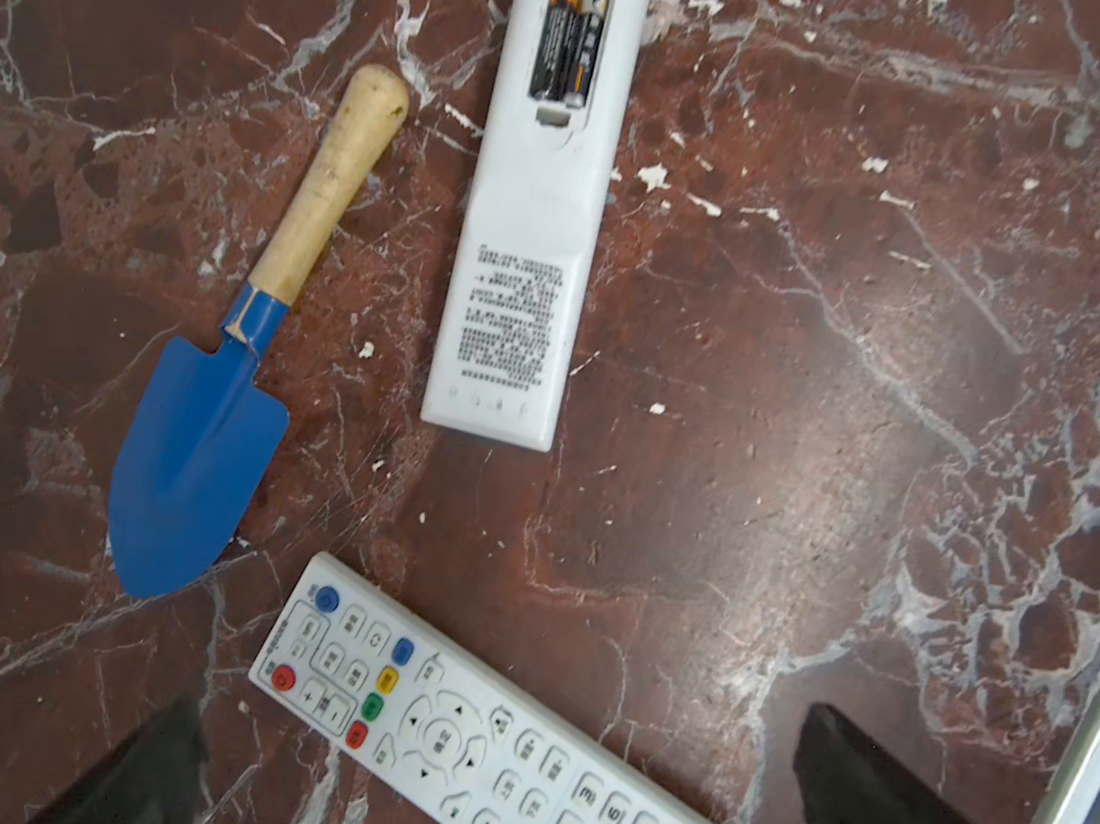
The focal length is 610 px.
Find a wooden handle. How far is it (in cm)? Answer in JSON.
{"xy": [378, 97], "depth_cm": 22.1}
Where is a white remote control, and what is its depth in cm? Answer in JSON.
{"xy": [570, 821], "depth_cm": 20.4}
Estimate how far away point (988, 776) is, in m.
0.216
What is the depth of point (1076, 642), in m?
0.216
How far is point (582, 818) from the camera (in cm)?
20.6
